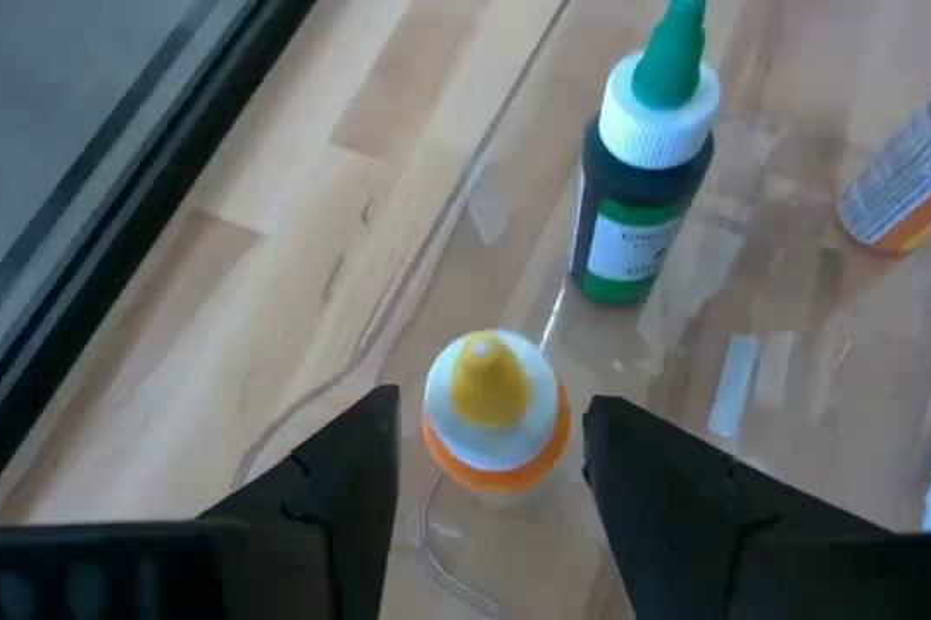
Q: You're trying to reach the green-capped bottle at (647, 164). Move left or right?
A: right
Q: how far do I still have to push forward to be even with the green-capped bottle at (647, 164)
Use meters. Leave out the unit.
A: 0.048
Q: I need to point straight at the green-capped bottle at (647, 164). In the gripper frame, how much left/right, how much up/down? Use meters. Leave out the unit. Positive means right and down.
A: [0.040, -0.043]
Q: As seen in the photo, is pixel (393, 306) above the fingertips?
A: yes
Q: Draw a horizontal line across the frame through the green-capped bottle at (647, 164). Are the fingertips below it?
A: yes
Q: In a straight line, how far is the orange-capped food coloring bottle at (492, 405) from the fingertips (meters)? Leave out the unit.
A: 0.007
